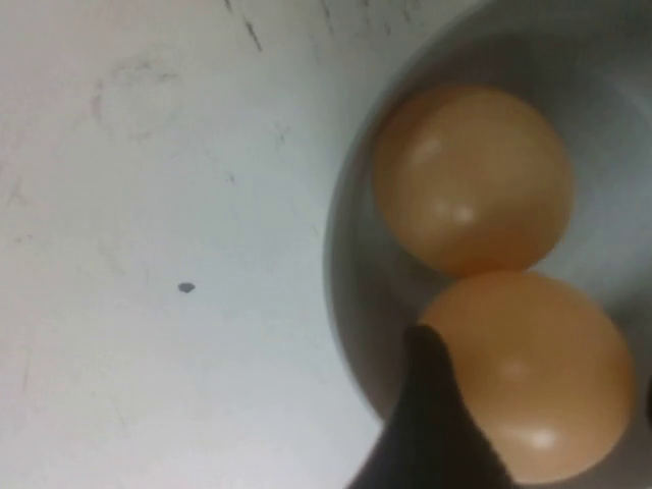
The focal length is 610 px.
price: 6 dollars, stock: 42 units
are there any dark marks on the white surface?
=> yes, a few
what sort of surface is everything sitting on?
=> a scuffed white surface
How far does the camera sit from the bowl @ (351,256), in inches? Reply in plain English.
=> The bowl @ (351,256) sits 6.9 inches from the camera.
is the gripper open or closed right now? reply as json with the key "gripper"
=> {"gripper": "open"}
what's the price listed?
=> the price listed is 6 dollars.
